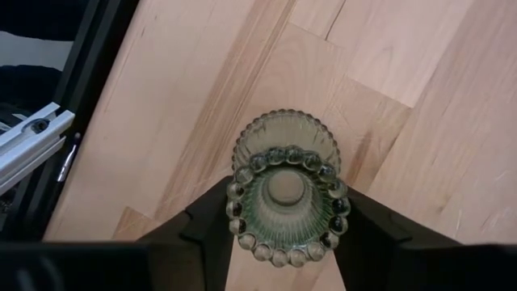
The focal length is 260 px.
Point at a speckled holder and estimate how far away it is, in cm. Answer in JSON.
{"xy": [287, 206], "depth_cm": 8.8}
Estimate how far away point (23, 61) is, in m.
0.178
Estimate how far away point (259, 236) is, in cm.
8.2
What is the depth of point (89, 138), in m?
0.180
